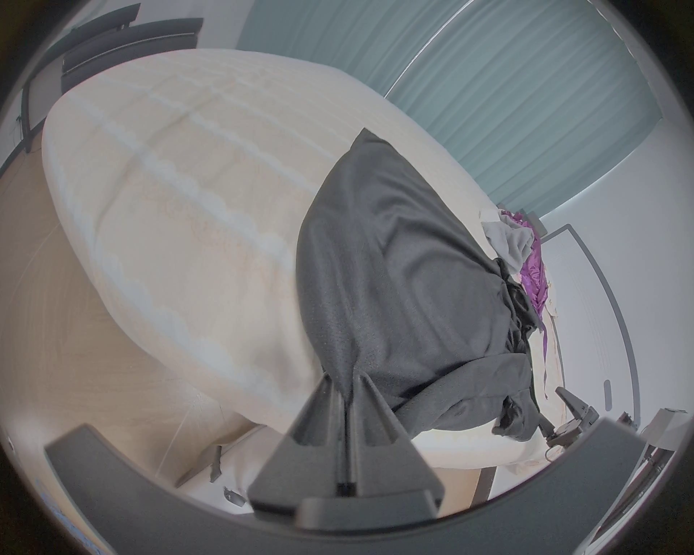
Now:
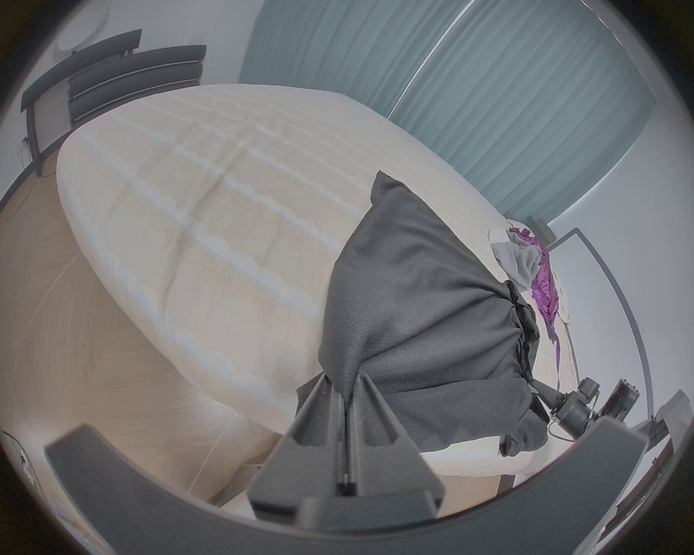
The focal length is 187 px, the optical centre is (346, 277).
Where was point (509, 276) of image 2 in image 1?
[499, 256]
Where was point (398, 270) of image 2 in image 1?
[373, 212]
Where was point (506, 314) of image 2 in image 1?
[497, 290]
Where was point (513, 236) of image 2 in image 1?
[505, 218]
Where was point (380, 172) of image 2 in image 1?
[364, 129]
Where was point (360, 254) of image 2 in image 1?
[326, 188]
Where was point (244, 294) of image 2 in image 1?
[178, 214]
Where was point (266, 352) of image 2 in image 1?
[188, 280]
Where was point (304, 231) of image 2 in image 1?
[264, 163]
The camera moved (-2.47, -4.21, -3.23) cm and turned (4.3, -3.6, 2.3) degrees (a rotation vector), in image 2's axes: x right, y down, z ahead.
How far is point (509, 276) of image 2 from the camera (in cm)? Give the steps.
Match in image 1: (499, 256)
Lens distortion: too large to triangulate
Depth: about 43.2 cm
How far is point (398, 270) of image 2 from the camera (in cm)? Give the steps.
Match in image 1: (373, 212)
Lens distortion: small
Corrected for the turn = (373, 212) rotated by (-4.3, 3.6, -2.3) degrees = (382, 226)
Disparity in y = 226 - 270 = -44 px
Pixels from centre = 226 - 277 = -51 px
Depth = (focal length * move down - pixels from centre * move ahead) / disparity = (187 * (-4.21) - (-51) * (-3.23)) / (-44) = (-787.27 - 164.73) / (-44) = -952 / (-44) = 21.6 cm
